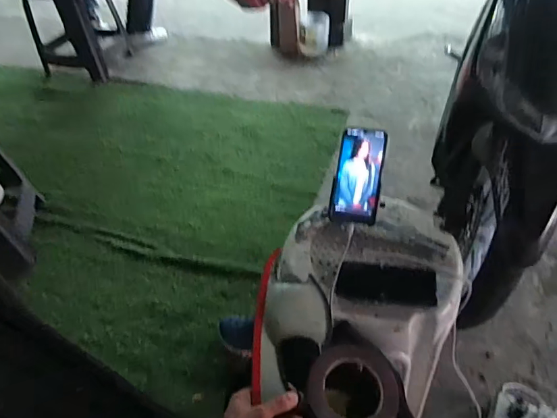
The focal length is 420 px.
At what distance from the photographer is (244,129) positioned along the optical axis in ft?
5.89

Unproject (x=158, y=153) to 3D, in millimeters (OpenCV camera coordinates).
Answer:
(-485, -221, 1693)

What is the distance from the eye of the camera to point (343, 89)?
197.1cm

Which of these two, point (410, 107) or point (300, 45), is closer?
point (410, 107)

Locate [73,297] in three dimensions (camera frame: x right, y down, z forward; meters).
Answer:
(-0.650, 0.282, 1.303)

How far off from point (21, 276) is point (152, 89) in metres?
1.19

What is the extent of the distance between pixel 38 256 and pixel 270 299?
1.08 m

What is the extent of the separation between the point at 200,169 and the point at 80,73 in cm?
113.5

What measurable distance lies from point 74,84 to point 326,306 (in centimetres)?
206.5

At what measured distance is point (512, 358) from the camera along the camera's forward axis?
1019 mm

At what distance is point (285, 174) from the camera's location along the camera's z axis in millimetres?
1583

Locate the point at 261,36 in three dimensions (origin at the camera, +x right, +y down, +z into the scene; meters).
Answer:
(-0.099, -1.018, 2.526)

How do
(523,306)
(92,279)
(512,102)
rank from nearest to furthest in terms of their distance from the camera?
(512,102)
(523,306)
(92,279)

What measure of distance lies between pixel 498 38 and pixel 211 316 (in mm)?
951

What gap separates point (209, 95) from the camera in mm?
2048

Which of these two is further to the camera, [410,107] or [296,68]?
[296,68]

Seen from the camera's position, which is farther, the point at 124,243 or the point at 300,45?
the point at 300,45

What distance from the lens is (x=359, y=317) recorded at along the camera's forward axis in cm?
66.6

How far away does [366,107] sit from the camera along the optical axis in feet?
6.07

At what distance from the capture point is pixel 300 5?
2.21 metres

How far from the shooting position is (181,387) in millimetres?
1026

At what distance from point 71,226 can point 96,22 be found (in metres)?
1.59

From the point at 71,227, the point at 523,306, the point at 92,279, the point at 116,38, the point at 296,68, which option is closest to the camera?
the point at 523,306
